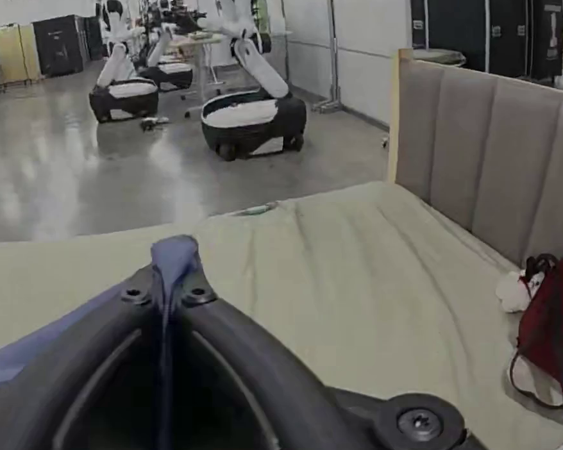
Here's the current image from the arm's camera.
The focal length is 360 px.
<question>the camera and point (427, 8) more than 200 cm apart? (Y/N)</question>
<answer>Y</answer>
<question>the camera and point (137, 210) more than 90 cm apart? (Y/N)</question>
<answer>Y</answer>
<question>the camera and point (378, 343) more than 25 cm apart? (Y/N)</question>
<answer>Y</answer>
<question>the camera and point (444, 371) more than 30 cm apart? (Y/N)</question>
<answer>Y</answer>
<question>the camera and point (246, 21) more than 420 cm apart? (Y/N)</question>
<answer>N</answer>
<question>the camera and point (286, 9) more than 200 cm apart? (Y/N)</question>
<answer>Y</answer>
